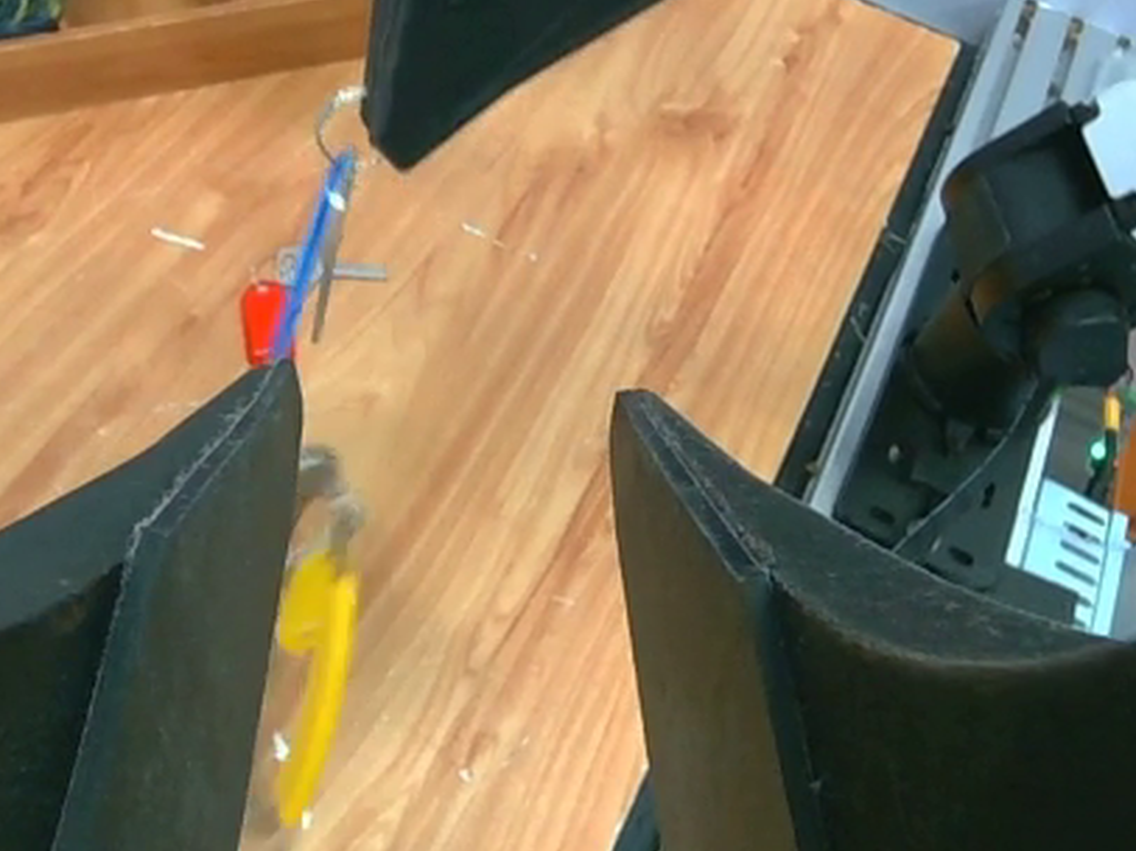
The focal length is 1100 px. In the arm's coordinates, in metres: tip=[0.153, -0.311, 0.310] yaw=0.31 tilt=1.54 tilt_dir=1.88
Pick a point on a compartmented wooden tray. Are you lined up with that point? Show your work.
Compartmented wooden tray: at (228, 18)
Spot straight below the gripper: (385, 842)
Error right in the image ~ -0.104 m
Error up in the image ~ 0.362 m
Image right, in the arm's axes = (cos(yaw), sin(yaw)) = (cos(0.31), sin(0.31)) = (0.952, 0.305)
Image up, in the arm's axes = (-sin(yaw), cos(yaw)) = (-0.305, 0.952)
Move = error right * image right + error up * image up = -0.104 * (0.952, 0.305) + 0.362 * (-0.305, 0.952) = (-0.209, 0.313) m
Goal = tip + move = (0.153, -0.311) + (-0.209, 0.313) = (-0.056, 0.002) m
Distance to move = sqrt((-0.209)**2 + 0.313**2) = 0.376 m
Lined up (within 0.02 m)? 0.376 >= 0.02, so no
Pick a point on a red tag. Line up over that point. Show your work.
Red tag: at (253, 306)
Spot straight below the gripper: (385, 842)
Error right in the image ~ -0.073 m
Error up in the image ~ 0.217 m
Image right, in the arm's axes = (cos(yaw), sin(yaw)) = (cos(0.31), sin(0.31)) = (0.952, 0.305)
Image up, in the arm's axes = (-sin(yaw), cos(yaw)) = (-0.305, 0.952)
Move = error right * image right + error up * image up = -0.073 * (0.952, 0.305) + 0.217 * (-0.305, 0.952) = (-0.136, 0.184) m
Goal = tip + move = (0.153, -0.311) + (-0.136, 0.184) = (0.017, -0.127) m
Distance to move = sqrt((-0.136)**2 + 0.184**2) = 0.229 m
Lined up before moving (within 0.02 m)? 0.229 >= 0.02, so no
